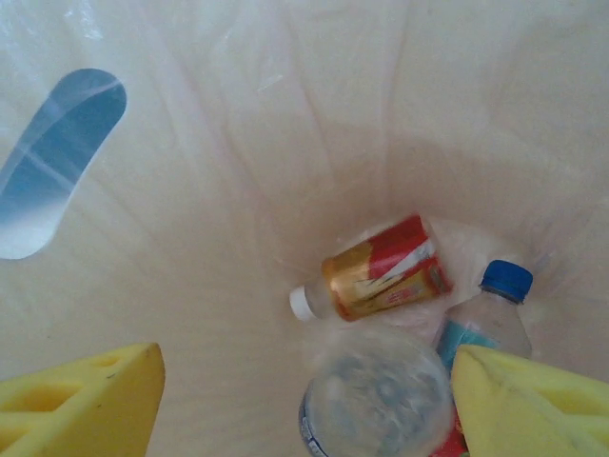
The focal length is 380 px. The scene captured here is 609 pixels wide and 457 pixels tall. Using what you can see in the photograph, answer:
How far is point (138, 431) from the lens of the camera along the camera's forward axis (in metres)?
0.082

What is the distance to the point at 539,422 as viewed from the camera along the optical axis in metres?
0.061

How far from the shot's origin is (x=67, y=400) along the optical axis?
6.5 cm

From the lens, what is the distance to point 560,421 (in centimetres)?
5.9

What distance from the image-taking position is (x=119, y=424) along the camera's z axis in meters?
0.074

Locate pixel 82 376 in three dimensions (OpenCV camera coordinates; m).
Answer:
(-0.043, 0.029, 0.073)

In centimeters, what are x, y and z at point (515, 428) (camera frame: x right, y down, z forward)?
(3.9, 3.7, 6.8)

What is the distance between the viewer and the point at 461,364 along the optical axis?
9.0cm

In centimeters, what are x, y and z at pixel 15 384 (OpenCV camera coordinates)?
(-5.4, 2.9, 7.0)

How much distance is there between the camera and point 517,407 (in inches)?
2.64

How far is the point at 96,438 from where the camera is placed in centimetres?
6.7

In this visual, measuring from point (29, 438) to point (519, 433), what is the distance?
8.0 cm

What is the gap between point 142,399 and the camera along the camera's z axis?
0.084 metres
